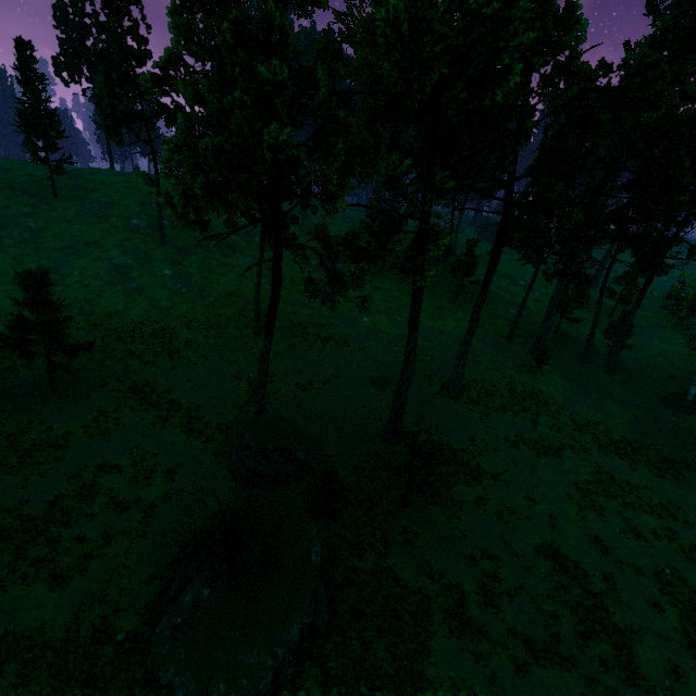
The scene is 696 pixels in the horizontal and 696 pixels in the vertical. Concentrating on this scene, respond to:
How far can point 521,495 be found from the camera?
21.9 m

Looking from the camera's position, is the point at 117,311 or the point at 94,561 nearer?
the point at 94,561

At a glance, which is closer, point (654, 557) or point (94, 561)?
point (94, 561)

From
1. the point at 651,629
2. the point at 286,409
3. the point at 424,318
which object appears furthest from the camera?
the point at 424,318

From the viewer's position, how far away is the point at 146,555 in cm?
1638

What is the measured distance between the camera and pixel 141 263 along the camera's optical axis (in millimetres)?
41281

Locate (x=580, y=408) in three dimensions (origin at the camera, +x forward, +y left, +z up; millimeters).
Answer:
(33562, -22392, -5821)

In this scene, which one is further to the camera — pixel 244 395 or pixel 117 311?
pixel 117 311

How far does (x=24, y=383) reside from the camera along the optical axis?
25078 mm

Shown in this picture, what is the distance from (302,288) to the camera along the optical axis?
152ft

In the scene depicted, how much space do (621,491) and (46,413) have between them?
3812 cm

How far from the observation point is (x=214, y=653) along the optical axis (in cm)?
1245

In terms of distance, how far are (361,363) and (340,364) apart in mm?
2113

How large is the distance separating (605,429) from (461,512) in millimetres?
19685

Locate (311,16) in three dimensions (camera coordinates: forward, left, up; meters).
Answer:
(14.85, 1.55, 14.13)

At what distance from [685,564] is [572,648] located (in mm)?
9693

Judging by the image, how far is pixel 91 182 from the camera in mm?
52688

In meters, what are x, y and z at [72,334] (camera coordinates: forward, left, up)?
(30.80, 24.40, 1.20)

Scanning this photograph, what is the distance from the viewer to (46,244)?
1502 inches

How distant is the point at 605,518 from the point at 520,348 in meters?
24.7

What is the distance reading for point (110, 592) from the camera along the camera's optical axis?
1493cm

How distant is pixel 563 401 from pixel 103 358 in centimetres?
4264

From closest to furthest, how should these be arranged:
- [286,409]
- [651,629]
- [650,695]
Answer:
[650,695]
[651,629]
[286,409]
